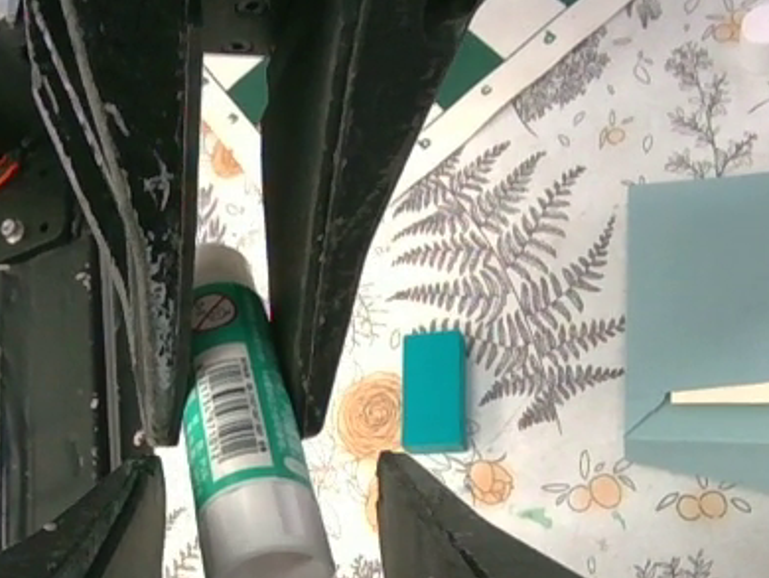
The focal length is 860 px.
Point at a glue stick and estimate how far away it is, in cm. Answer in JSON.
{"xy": [269, 567], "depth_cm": 12.4}
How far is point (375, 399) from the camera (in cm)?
37.6
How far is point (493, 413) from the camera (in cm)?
35.1
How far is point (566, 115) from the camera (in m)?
0.383
